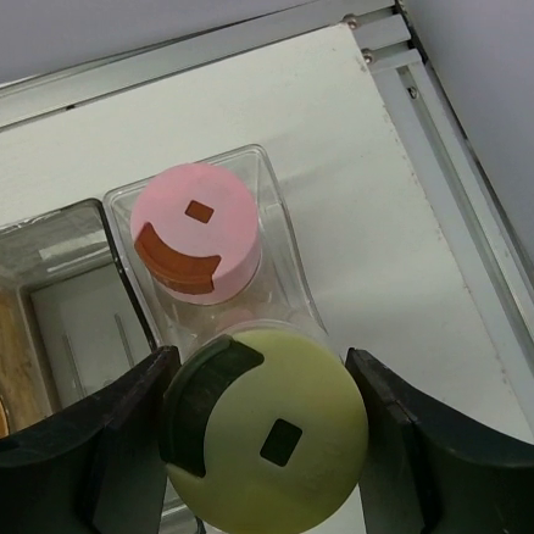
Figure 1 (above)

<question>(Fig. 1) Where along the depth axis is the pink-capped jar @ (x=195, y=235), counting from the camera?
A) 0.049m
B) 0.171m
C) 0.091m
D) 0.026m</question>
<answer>B)</answer>
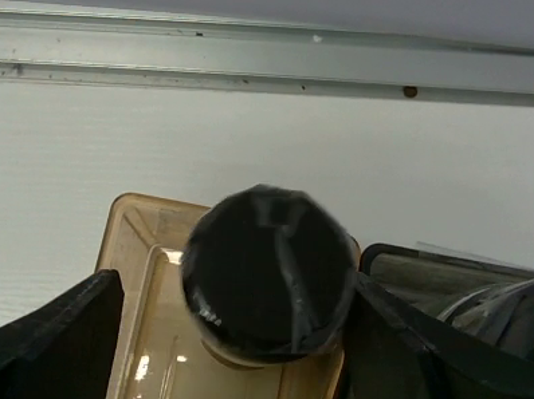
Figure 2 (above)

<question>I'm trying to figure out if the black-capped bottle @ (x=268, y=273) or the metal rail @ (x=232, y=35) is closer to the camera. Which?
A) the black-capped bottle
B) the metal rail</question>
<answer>A)</answer>
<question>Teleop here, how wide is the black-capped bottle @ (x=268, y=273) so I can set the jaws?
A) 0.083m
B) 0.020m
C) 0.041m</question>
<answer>C)</answer>
